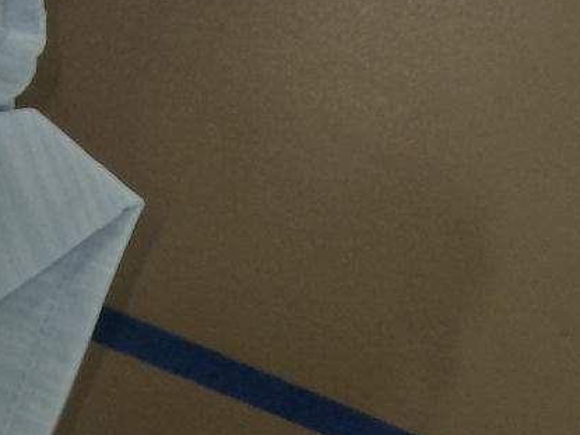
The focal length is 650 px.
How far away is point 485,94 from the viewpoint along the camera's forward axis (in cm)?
20.3

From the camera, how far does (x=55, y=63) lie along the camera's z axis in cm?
17.2

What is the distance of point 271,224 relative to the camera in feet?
0.607

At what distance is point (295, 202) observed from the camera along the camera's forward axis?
18.7 cm

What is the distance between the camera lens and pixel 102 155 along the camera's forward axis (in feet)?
0.574

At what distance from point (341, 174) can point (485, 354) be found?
7.3 cm

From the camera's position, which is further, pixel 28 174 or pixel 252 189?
pixel 252 189

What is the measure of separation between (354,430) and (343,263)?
0.157 ft

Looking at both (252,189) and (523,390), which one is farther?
(523,390)

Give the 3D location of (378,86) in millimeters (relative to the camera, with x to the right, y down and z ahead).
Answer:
(27, -40, 194)

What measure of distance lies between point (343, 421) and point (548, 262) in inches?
3.29

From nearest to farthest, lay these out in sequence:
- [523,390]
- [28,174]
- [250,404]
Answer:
[28,174] < [250,404] < [523,390]

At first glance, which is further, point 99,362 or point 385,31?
point 385,31

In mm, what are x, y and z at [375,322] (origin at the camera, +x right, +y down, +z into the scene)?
(25, 31, 193)

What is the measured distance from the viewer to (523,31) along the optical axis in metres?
0.207

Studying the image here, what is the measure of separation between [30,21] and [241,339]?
10.2cm

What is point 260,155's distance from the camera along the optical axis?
0.185 metres

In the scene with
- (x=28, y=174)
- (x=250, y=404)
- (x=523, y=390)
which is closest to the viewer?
(x=28, y=174)

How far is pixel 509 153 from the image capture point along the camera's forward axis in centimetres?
20.5

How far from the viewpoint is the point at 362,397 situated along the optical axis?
19.2 centimetres

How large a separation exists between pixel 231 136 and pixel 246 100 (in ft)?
0.038

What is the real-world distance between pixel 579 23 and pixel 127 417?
0.615 feet

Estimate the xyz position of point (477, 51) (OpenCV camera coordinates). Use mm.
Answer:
(60, -53, 202)
